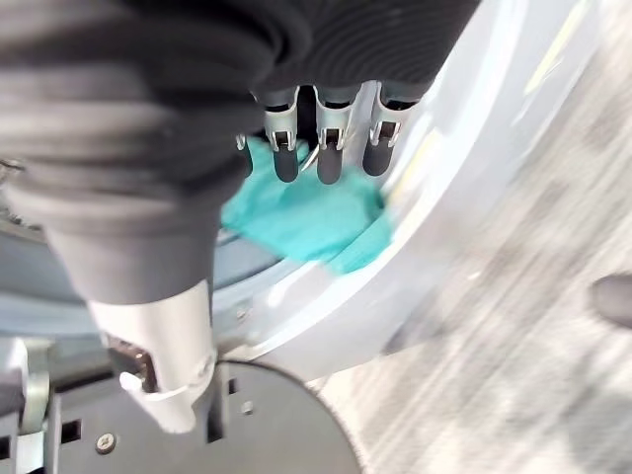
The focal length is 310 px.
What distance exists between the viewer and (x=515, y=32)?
0.178 m

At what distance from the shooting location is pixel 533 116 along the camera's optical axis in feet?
0.716

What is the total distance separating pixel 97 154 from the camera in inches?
1.65

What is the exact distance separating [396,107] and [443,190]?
12.9cm

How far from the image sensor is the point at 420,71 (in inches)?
3.17

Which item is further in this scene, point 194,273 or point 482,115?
point 482,115

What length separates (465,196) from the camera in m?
0.244

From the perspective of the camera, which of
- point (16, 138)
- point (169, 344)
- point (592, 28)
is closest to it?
point (16, 138)

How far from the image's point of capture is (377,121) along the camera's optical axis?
0.139 m

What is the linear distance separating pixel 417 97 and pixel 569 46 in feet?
0.580

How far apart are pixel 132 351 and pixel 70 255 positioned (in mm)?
23

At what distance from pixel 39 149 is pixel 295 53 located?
4.7cm

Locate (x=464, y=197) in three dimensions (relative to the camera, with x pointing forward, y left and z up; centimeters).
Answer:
(24.5, -12.9, 4.2)

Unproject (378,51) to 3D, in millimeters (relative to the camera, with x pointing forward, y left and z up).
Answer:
(69, -17, 44)

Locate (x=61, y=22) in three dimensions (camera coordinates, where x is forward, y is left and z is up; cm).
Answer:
(3.5, 2.7, 2.6)

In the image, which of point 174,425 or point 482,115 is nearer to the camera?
point 174,425

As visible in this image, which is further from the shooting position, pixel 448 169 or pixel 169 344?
pixel 448 169

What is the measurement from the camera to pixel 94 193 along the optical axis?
0.046m

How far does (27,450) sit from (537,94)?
362 millimetres

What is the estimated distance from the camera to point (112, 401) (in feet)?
0.582

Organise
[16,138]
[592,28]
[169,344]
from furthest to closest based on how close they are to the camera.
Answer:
[592,28], [169,344], [16,138]

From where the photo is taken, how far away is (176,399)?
0.076 meters
